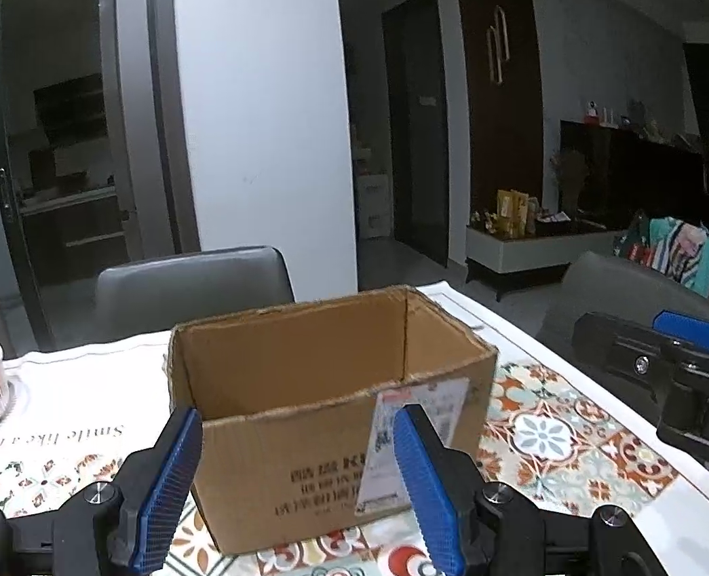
Find the distance between the point at <393, 30> and the cardboard box @ <330, 402>. Answer in metres. Answer: 3.576
what depth is the cardboard box @ <330, 402> at
Answer in metres. Answer: 0.248
is the point at <524, 161> more distant from the lens than the point at <261, 5>
Answer yes or no. Answer: Yes
Which sits further from the lens, the point at <520, 520> or the point at <393, 30>? Answer: point at <393, 30>
Need the closer of the point at <311, 175> and the point at <423, 574> to the camera. Answer: point at <423, 574>
